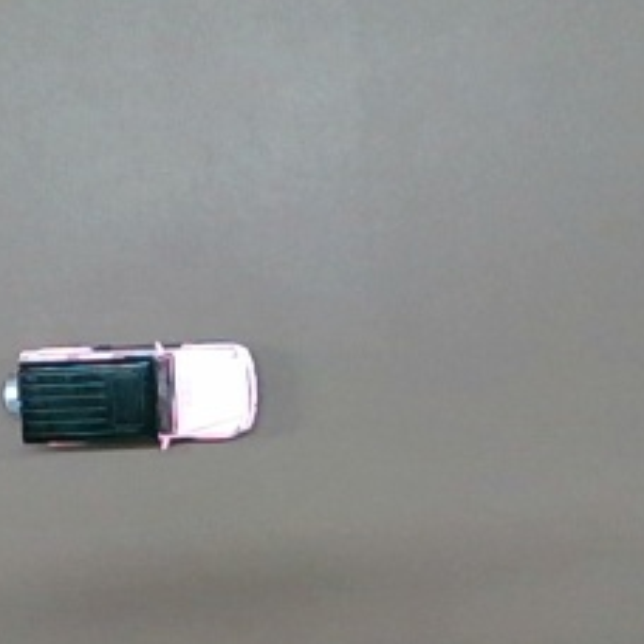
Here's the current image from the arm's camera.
The maximum extent of the car at (77, 394) is roughly 13.3 cm.
In reality, the car at (77, 394) is 5.0 cm wide.
The camera is separated from the car at (77, 394) by 56.4 cm.
